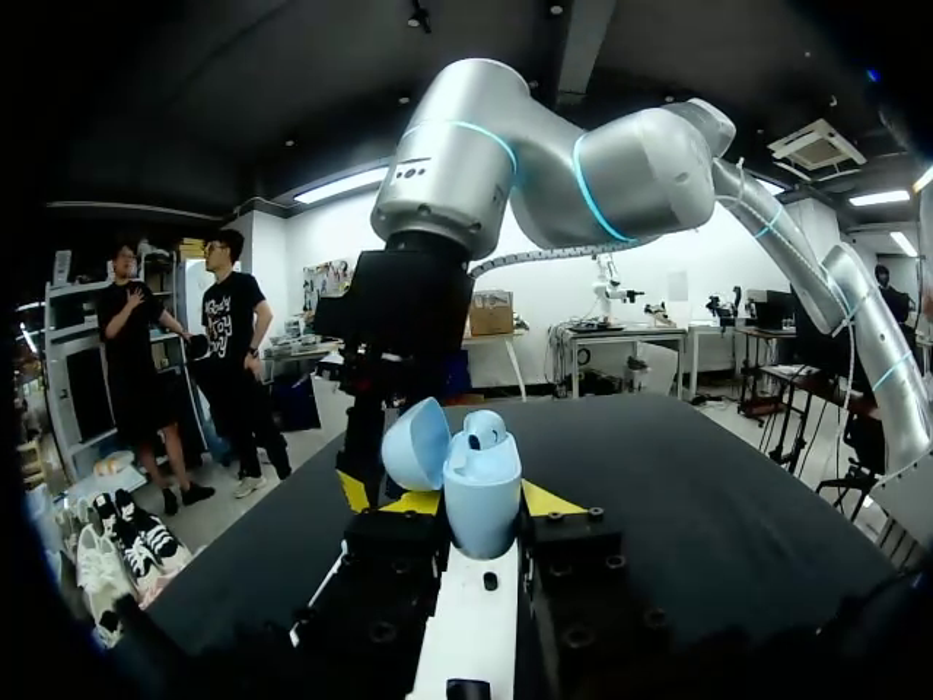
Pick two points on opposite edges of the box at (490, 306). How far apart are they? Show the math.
Physical span ≈ 34.8 cm
Edge pixels: (489, 290), (492, 334)
Span in the image = √((492 − 489)² + (334 − 290)²) = 44 px
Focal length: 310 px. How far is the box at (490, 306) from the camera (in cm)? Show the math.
Depth = focal length × physical span / span in the image = 310 × 34.8 / 44 = 245.2 cm
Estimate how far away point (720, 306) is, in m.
2.272
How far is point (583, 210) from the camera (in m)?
0.201
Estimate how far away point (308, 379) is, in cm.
269.4
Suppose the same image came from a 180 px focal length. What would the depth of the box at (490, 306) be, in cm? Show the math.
Depth = focal length × physical span / span in the image = 180 × 34.8 / 44 = 142.4 cm
